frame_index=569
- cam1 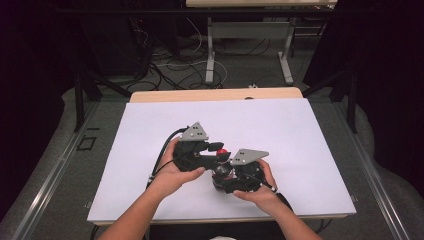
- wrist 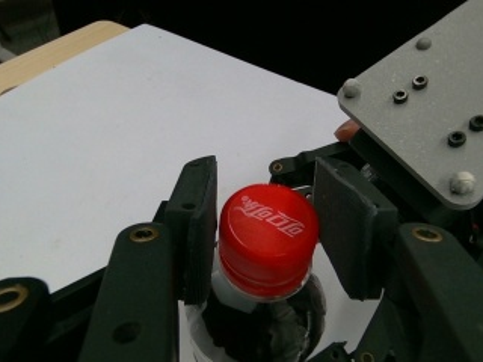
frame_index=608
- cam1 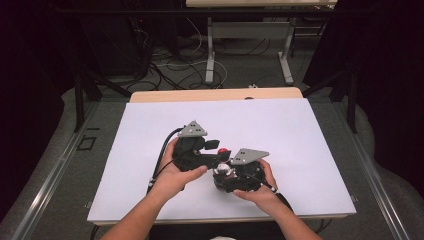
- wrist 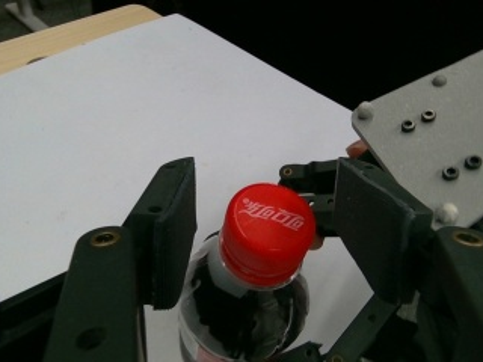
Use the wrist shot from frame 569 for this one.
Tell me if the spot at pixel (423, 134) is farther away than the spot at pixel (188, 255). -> yes
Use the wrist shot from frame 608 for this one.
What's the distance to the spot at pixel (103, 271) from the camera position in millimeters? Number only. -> 62
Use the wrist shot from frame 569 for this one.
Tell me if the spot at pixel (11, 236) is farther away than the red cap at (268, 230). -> yes
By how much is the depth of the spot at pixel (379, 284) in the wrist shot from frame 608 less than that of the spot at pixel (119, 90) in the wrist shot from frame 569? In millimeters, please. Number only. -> 354
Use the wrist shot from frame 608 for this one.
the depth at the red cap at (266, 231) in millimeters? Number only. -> 116
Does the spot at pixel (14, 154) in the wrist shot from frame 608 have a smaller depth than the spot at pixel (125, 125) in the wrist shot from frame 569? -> yes
